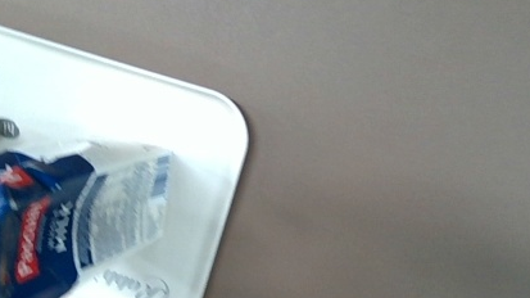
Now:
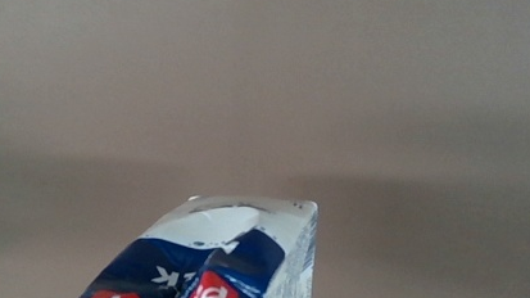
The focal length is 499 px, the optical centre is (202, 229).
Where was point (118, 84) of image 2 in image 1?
[511, 231]
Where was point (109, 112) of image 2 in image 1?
[475, 261]
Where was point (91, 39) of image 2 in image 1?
[504, 161]
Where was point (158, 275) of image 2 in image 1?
moved
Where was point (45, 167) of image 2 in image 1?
[338, 293]
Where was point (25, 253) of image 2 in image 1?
out of view
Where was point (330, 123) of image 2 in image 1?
out of view
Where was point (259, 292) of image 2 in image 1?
moved
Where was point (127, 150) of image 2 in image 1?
out of view
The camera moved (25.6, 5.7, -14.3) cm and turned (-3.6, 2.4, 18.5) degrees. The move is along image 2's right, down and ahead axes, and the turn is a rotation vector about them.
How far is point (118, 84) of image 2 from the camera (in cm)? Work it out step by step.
Same point in image 1: (511, 231)
Lens distortion: small
Without the rotation = (511, 231) rotated by (3.6, -2.4, -18.5) degrees = (465, 107)
Disparity in x = 465 - 118 = 347 px
Pixels from centre = 465 - 202 = 263 px
Depth = (focal length * move right - pixels from centre * move ahead) / disparity = (499 * 25.6 - 263 * (-14.3)) / 347 = (12774.4 - (-3760.9)) / 347 = 16535.3 / 347 = 47.7 cm
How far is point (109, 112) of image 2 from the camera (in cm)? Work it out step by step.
Same point in image 1: (475, 261)
Lens distortion: small
Without the rotation = (475, 261) rotated by (3.6, -2.4, -18.5) degrees = (441, 146)
Disparity in x = 441 - 109 = 332 px
Pixels from centre = 441 - 202 = 239 px
Depth = (focal length * move right - pixels from centre * move ahead) / disparity = (499 * 25.6 - 239 * (-14.3)) / 332 = (12774.4 - (-3417.7)) / 332 = 16192.1 / 332 = 48.8 cm
